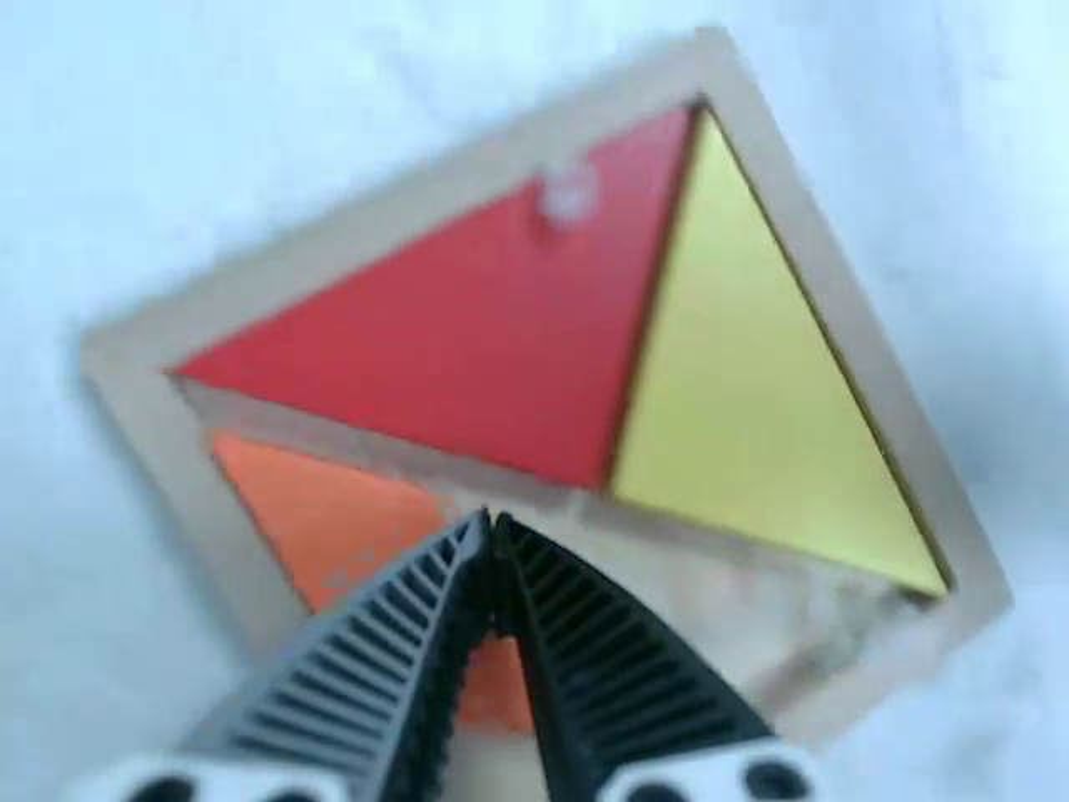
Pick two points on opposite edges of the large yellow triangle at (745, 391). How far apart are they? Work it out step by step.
True span ~ 4.4 cm
Endpoints: (618, 454), (828, 351)
Span in pixels = sqrt((828 - 618)**2 + (454 - 351)**2) = 234 px
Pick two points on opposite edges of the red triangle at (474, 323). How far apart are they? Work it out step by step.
True span ~ 4.5 cm
Endpoints: (429, 236), (555, 480)
Span in pixels = sqrt((555 - 429)**2 + (480 - 236)**2) = 275 px
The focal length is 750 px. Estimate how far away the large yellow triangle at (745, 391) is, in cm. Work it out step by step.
Depth = focal length * true span / span in pixels = 750 * 4.4 / 234 = 14.1 cm
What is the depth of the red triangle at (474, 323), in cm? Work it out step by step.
Depth = focal length * true span / span in pixels = 750 * 4.5 / 275 = 12.3 cm
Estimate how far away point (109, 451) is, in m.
0.119
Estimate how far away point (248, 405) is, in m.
0.120
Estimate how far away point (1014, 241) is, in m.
0.153
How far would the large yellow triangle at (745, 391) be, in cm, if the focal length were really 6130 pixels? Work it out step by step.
Depth = focal length * true span / span in pixels = 6130 * 4.4 / 234 = 115.3 cm
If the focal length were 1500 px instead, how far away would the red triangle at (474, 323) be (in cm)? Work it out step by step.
Depth = focal length * true span / span in pixels = 1500 * 4.5 / 275 = 24.5 cm
